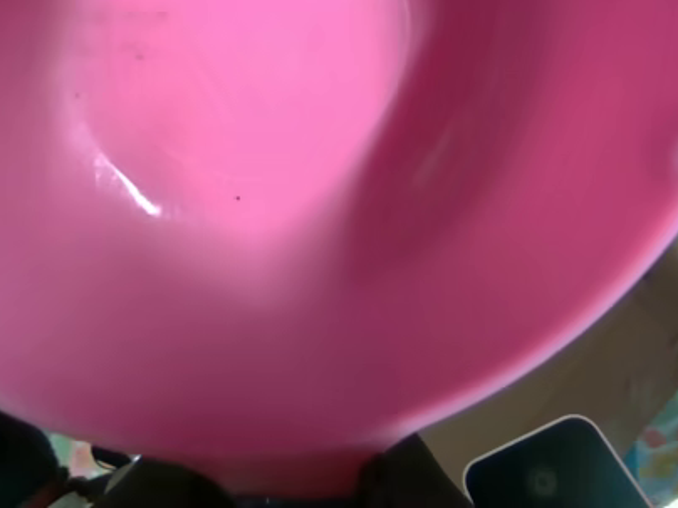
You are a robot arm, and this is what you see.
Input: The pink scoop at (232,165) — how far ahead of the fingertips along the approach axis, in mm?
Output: 12 millimetres.
